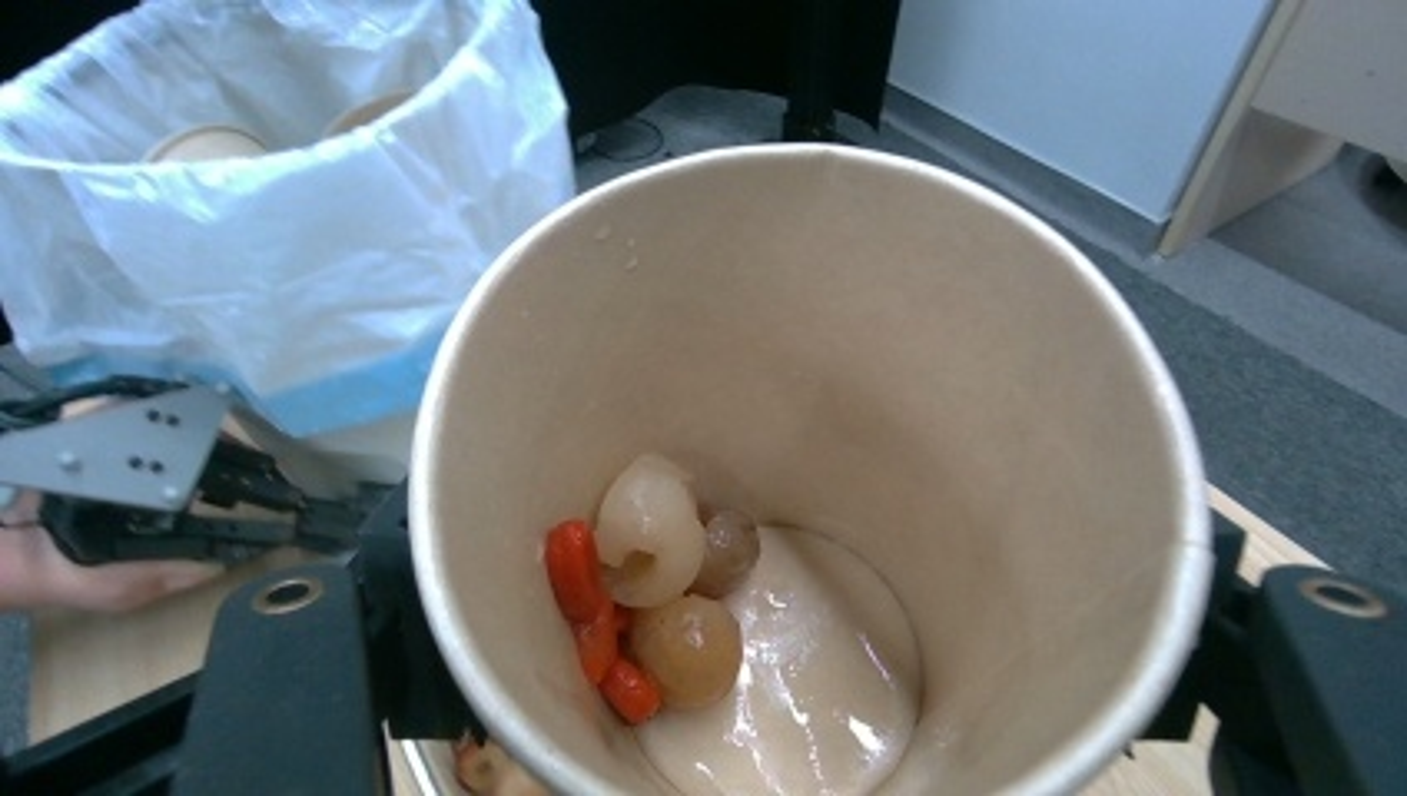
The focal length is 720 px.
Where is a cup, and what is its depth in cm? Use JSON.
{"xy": [788, 313], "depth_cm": 11.8}
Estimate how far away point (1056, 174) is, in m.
1.567
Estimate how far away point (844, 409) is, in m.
0.132
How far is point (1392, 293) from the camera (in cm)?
135.5
